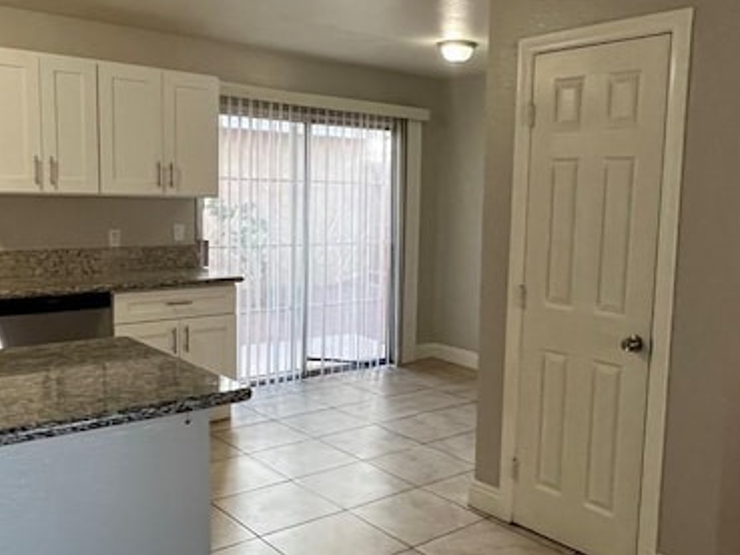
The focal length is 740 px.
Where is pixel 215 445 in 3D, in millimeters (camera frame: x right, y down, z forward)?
(-882, 969, 4266)

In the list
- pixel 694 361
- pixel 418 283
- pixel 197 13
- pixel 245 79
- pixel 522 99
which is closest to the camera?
pixel 694 361

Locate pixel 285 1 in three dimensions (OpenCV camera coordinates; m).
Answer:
(-0.44, -1.45, 3.89)

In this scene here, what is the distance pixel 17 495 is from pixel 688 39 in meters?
2.48

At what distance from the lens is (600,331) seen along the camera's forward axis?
287 cm

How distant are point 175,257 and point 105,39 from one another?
1429 mm

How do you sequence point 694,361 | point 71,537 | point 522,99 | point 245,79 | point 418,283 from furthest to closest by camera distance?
point 418,283
point 245,79
point 522,99
point 694,361
point 71,537

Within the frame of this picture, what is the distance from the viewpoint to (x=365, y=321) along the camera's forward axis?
20.4 ft

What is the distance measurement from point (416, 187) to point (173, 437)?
4487mm

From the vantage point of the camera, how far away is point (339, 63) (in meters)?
5.72

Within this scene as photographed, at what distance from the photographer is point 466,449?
14.0ft

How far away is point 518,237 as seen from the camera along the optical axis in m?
3.13

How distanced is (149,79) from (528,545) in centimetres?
335

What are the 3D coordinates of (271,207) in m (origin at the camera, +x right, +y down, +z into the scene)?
(-0.72, -0.52, 5.45)

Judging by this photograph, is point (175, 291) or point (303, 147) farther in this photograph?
point (303, 147)

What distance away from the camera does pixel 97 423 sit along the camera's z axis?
181 cm

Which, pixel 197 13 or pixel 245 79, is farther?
pixel 245 79

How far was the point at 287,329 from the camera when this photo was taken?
5.67 m

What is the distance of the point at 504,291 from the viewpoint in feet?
10.6

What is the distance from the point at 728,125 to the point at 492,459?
1.75 metres

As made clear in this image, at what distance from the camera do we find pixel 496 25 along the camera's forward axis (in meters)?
3.16

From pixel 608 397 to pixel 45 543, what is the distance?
79.5 inches

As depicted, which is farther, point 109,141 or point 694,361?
point 109,141
